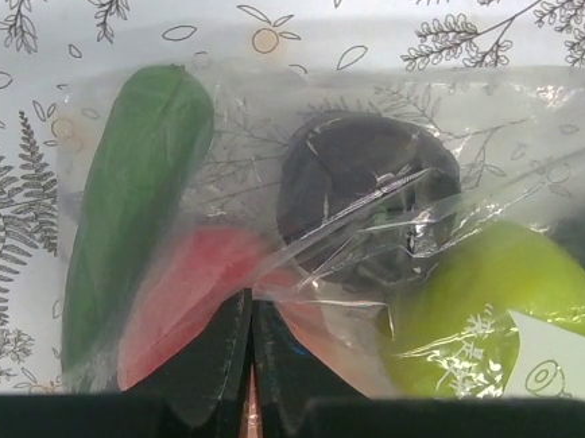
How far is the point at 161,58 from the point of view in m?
0.180

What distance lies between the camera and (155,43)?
0.584 ft

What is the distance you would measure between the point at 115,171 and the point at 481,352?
5.29 inches

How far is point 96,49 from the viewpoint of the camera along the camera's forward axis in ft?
0.583

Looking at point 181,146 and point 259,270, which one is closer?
point 259,270

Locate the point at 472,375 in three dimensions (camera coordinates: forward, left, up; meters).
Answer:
(0.150, -0.050, -0.044)

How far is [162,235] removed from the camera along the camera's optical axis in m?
0.193

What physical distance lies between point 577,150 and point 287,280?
118mm

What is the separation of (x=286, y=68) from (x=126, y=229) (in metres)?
0.081

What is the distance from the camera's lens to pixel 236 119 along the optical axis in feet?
0.619

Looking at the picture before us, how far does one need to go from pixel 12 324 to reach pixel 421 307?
0.170 meters

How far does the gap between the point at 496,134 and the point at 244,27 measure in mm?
96

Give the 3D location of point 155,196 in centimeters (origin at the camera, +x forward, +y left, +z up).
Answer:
(18.9, 5.0, 0.8)

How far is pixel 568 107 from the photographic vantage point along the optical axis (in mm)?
191

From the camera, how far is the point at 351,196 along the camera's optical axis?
0.568 ft

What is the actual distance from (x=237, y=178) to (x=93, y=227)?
0.057m

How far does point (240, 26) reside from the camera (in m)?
0.177

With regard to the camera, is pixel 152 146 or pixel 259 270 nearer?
pixel 259 270

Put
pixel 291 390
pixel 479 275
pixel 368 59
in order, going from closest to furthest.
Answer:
pixel 291 390
pixel 479 275
pixel 368 59

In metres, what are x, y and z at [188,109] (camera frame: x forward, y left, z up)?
(0.183, 0.036, 0.038)

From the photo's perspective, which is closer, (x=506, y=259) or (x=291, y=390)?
(x=291, y=390)

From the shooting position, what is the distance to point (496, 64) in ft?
0.606

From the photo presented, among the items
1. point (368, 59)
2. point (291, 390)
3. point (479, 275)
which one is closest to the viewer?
point (291, 390)
